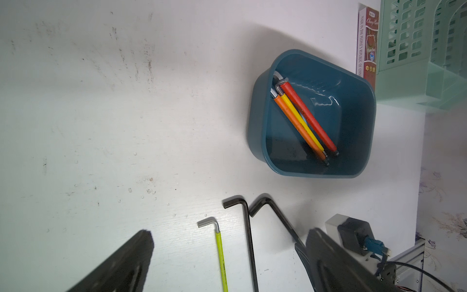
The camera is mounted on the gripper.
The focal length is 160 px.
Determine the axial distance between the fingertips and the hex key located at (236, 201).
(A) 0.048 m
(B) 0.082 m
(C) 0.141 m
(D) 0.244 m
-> (C) 0.141 m
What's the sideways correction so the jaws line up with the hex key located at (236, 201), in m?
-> 0.008 m to the right
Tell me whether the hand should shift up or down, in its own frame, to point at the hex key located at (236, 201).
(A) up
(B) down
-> (B) down
